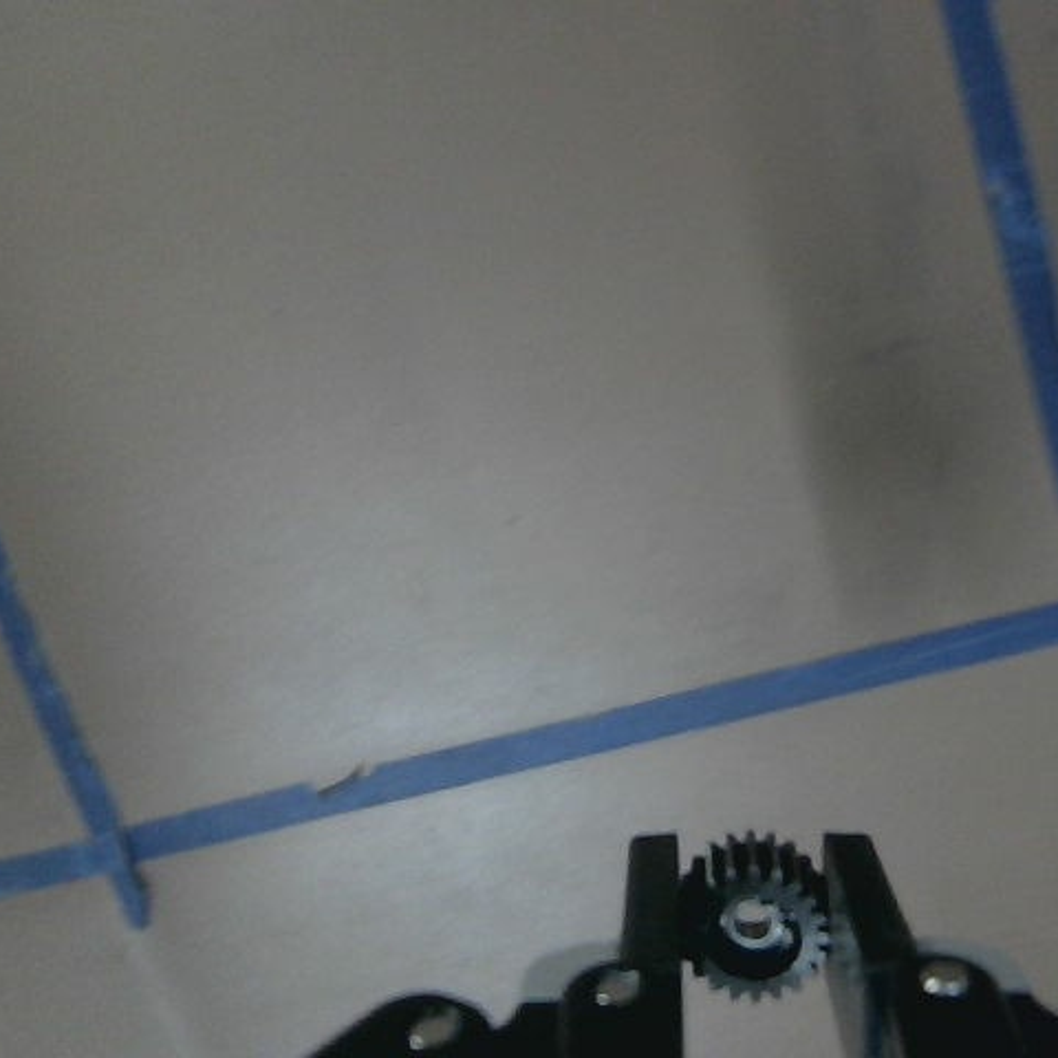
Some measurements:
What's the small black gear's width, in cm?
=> 1.9cm.
